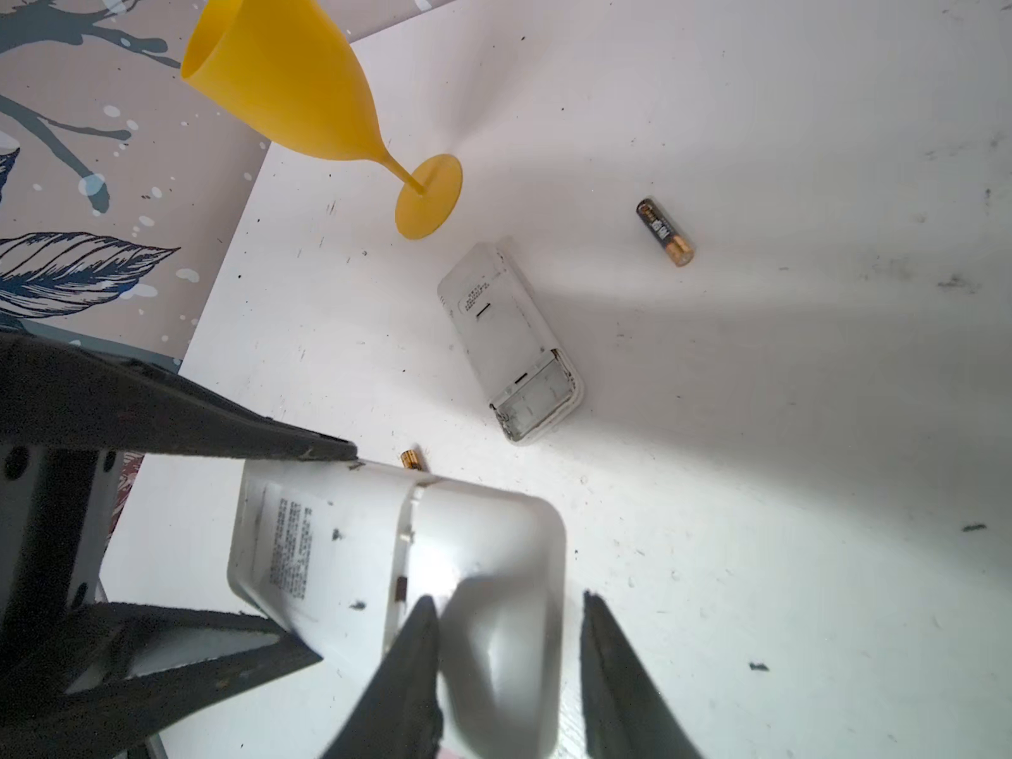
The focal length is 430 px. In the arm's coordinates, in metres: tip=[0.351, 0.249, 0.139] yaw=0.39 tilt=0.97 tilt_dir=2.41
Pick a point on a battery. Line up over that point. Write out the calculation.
Battery: pixel (675, 243)
Where the gripper would land: (506, 616)
Error right in the picture: about 0.032 m
Error up in the picture: about 0.152 m
Picture right, in the arm's axes = (cos(yaw), sin(yaw)) = (cos(0.39), sin(0.39)) = (0.925, 0.380)
Picture up, in the arm's axes = (-sin(yaw), cos(yaw)) = (-0.380, 0.925)
Move = error right * picture right + error up * picture up = 0.032 * (0.925, 0.380) + 0.152 * (-0.380, 0.925) = (-0.028, 0.153) m
Goal = tip + move = (0.351, 0.249) + (-0.028, 0.153) = (0.323, 0.402) m
Length of the move = sqrt((-0.028)^2 + 0.153^2) = 0.156 m
Lined up to begin with (within 0.02 m)? 0.156 >= 0.02, so no
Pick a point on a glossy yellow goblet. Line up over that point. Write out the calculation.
Glossy yellow goblet: pixel (270, 59)
Where the gripper would land: (506, 616)
Error right in the picture: about -0.132 m
Error up in the picture: about 0.241 m
Picture right, in the arm's axes = (cos(yaw), sin(yaw)) = (cos(0.39), sin(0.39)) = (0.925, 0.380)
Picture up, in the arm's axes = (-sin(yaw), cos(yaw)) = (-0.380, 0.925)
Move = error right * picture right + error up * picture up = -0.132 * (0.925, 0.380) + 0.241 * (-0.380, 0.925) = (-0.214, 0.173) m
Goal = tip + move = (0.351, 0.249) + (-0.214, 0.173) = (0.137, 0.422) m
Length of the move = sqrt((-0.214)^2 + 0.173^2) = 0.275 m
Lined up to begin with (within 0.02 m)? 0.275 >= 0.02, so no
